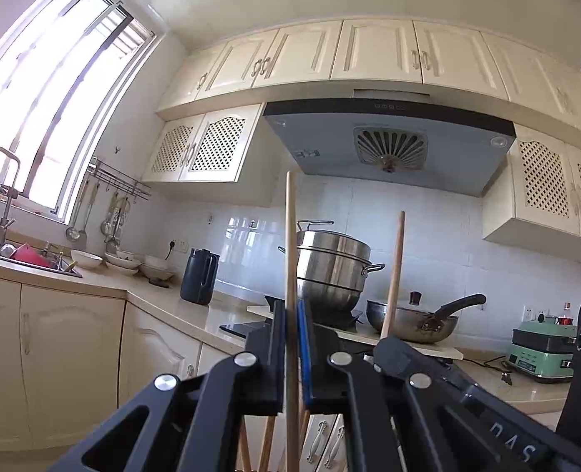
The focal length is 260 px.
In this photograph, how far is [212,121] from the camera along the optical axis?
1265 mm

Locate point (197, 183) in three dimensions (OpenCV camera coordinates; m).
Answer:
(-0.464, -0.265, 1.203)

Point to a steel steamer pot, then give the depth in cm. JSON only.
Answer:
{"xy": [332, 271], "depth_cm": 79.5}

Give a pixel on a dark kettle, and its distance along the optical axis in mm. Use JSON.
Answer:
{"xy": [199, 276], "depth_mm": 1032}

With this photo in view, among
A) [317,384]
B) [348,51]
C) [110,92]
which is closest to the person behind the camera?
[317,384]

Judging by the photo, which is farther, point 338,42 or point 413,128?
point 338,42

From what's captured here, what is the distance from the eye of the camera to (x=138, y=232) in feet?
4.609

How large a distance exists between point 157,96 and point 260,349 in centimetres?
178.4

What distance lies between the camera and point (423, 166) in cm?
94.9

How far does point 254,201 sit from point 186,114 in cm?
71.9

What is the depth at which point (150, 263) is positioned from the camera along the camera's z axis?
1.303 metres

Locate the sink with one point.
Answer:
(15,257)

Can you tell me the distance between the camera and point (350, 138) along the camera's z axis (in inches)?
36.31

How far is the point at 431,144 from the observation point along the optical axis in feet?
2.608

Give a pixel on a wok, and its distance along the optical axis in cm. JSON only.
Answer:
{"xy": [412, 318], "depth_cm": 62.2}

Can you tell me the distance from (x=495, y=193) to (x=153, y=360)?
4.758 feet

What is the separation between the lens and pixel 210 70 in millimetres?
1245

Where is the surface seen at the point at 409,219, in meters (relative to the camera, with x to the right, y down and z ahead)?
(0.548, -0.078, 1.091)

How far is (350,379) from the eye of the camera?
0.069 m

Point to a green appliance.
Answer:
(541, 352)

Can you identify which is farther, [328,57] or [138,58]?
[138,58]

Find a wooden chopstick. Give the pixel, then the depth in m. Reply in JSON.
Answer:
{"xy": [291, 235], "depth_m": 0.164}

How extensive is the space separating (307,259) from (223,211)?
0.831 m
